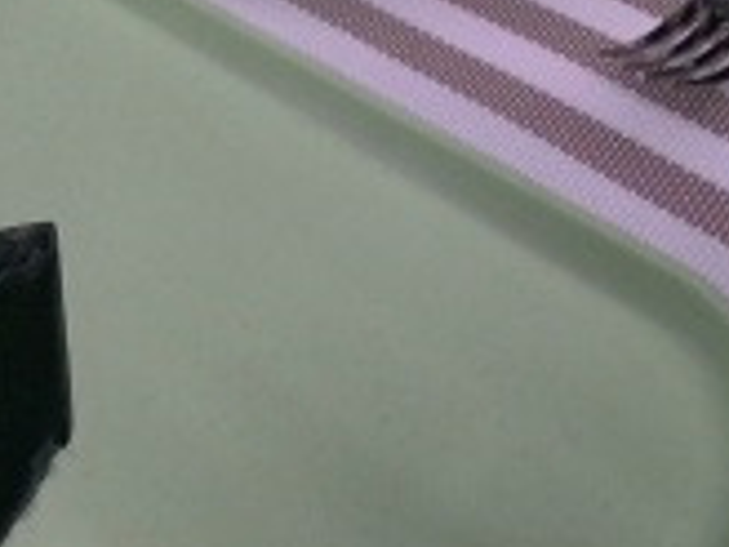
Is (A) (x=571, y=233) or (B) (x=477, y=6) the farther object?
(B) (x=477, y=6)

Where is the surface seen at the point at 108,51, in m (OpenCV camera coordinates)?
(-0.061, -0.054, 0.232)

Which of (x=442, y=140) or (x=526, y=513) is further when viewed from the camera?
(x=442, y=140)

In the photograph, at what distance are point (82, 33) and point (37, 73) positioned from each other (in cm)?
1.5

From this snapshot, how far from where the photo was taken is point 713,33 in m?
0.206

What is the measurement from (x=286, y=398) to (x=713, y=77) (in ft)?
0.364

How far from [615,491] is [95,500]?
8.8cm

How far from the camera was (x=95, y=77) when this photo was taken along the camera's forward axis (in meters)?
0.229

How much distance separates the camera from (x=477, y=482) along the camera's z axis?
0.528 ft

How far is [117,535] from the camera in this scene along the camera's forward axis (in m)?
0.168

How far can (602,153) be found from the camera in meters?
0.195

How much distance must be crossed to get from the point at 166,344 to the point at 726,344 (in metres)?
0.101

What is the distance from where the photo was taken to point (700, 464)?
6.11 inches

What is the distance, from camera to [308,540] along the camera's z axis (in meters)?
0.162

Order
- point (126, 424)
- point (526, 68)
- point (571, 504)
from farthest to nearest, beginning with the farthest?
point (526, 68), point (126, 424), point (571, 504)

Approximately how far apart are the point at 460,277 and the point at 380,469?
3.9 centimetres

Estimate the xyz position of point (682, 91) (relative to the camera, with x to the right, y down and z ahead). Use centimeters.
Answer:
(6.8, -3.9, 20.0)

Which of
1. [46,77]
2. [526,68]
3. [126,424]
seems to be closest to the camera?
[126,424]

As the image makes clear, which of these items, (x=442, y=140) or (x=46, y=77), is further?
(x=46, y=77)

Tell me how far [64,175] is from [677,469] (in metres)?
0.140

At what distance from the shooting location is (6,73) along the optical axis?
0.235m

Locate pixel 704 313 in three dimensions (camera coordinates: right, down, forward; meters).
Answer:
(0.057, 0.007, 0.160)

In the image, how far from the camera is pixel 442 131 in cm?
18.9
